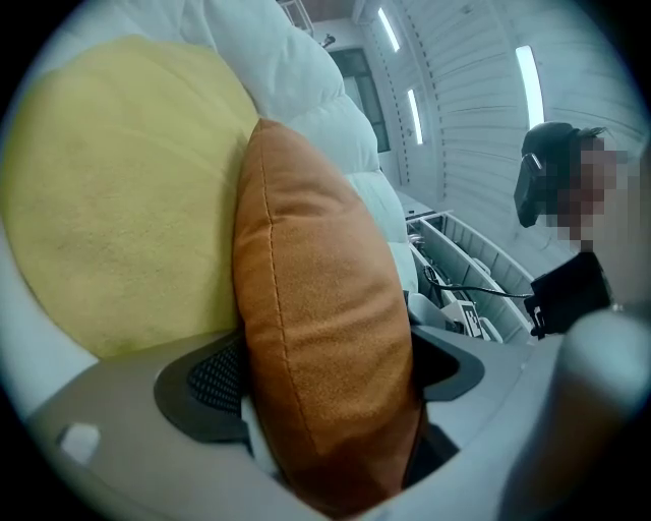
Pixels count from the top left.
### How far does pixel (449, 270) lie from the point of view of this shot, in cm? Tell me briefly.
In camera coordinates, pixel (449, 270) has a depth of 146.4 cm.

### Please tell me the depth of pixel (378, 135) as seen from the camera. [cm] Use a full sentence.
Relative to the camera, pixel (378, 135) sits at a depth of 383.8 cm.

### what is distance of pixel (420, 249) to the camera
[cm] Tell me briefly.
The z-distance from the camera to pixel (420, 249) is 164.8 cm.

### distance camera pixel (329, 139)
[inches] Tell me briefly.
In camera coordinates, pixel (329, 139) has a depth of 11.7 in.

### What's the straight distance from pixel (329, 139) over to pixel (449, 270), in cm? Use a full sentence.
Pixel (449, 270) lies at a distance from pixel (329, 139) of about 185.3 cm.

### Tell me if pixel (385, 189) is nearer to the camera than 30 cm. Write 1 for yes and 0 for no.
0

